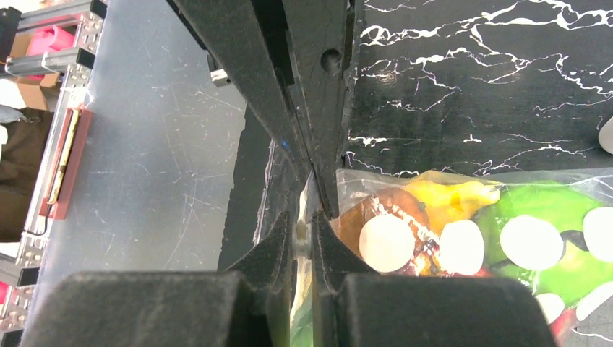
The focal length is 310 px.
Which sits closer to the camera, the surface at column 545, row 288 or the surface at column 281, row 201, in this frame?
It looks like the surface at column 545, row 288 is nearer.
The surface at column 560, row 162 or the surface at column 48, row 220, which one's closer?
The surface at column 560, row 162, it seems.
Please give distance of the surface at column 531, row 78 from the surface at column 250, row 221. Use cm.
I'd say 34.6 cm.
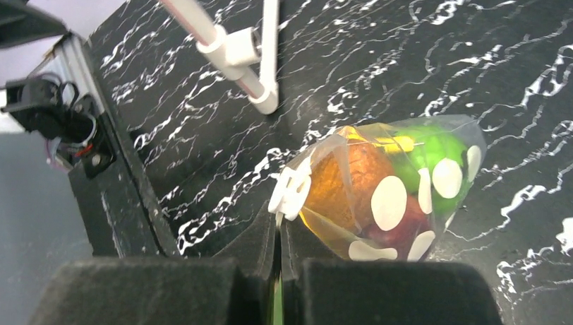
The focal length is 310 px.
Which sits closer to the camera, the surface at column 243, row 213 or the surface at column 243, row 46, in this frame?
It looks like the surface at column 243, row 46 is nearer.
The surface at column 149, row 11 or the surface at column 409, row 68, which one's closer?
The surface at column 409, row 68, it seems.
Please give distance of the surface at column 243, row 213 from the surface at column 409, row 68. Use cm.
I'd say 31.3 cm.
